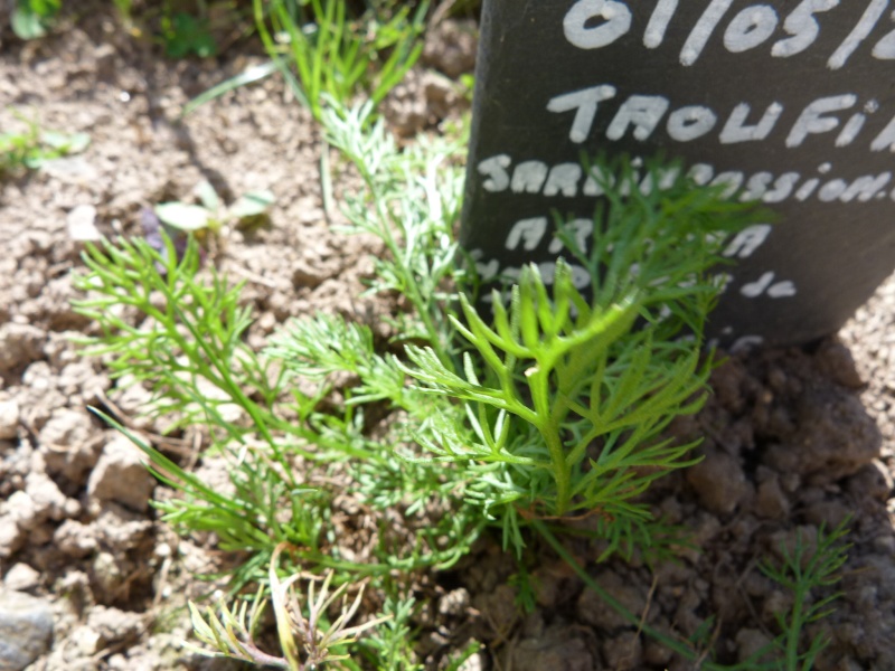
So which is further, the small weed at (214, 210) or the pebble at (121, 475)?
small weed
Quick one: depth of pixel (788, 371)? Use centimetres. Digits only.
34.2
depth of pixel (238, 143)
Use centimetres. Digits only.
39.1
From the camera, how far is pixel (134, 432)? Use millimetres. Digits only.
326
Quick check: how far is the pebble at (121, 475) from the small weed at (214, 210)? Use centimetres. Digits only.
9.6
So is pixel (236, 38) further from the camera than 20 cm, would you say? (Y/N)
Y
